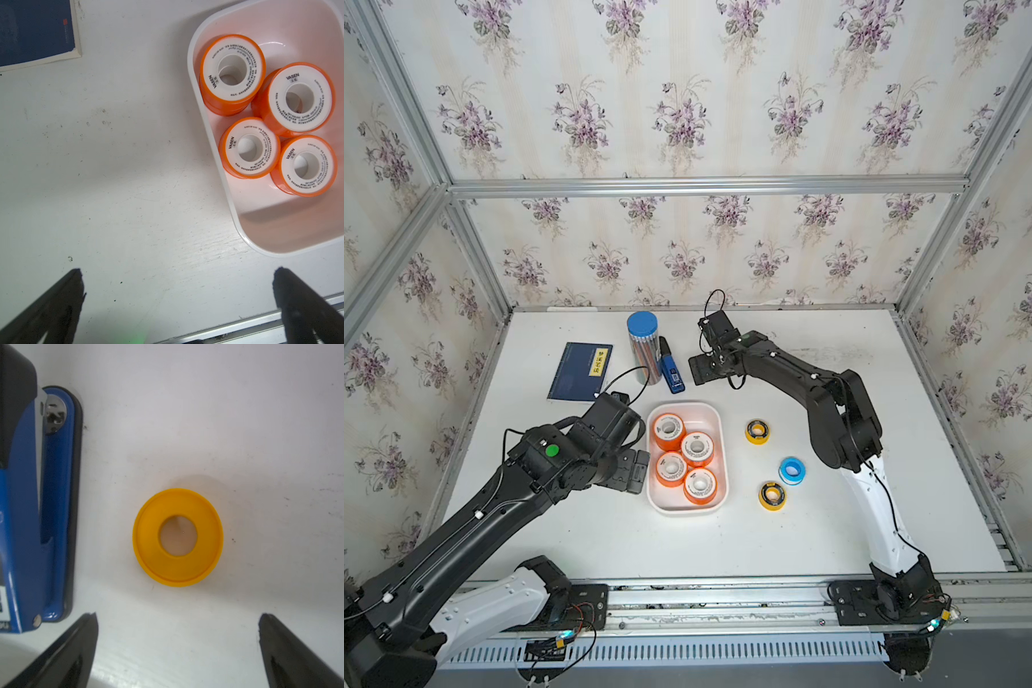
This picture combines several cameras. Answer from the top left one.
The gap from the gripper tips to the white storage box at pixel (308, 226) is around 19.5 centimeters.
